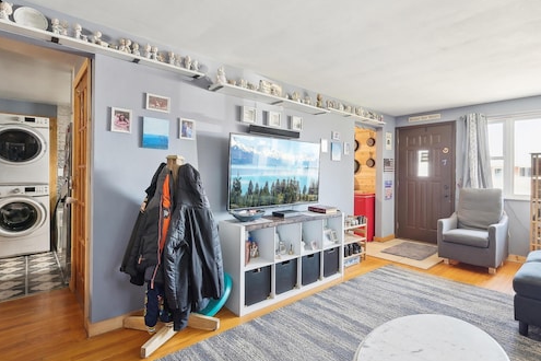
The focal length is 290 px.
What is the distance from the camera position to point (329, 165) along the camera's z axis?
3.92m

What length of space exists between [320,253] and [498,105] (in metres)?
3.59

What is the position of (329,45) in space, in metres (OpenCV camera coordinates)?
(0.52, -1.17, 2.48)

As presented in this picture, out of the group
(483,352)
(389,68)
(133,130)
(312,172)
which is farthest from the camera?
(312,172)

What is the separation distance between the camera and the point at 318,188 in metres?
3.69

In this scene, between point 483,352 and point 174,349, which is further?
point 174,349

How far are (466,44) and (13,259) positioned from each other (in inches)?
230

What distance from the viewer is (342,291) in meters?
2.97

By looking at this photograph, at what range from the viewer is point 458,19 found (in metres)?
1.95

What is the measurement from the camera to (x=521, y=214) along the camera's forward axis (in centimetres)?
398

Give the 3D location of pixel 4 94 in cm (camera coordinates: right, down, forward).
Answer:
(-373, -122, 450)

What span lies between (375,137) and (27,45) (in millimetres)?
4720

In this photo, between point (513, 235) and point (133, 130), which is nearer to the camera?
point (133, 130)

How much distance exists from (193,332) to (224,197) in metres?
1.16

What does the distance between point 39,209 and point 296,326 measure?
13.7 feet

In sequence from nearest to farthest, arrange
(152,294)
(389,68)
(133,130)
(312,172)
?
(152,294)
(133,130)
(389,68)
(312,172)

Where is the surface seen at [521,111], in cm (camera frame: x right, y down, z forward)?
(363, -100, 390)

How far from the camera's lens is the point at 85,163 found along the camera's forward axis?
8.40 ft

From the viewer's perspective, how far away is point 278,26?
2201 mm

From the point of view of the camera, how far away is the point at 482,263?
340cm

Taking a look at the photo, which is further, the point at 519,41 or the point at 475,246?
the point at 475,246

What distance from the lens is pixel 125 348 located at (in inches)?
84.2

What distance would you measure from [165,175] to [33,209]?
138 inches
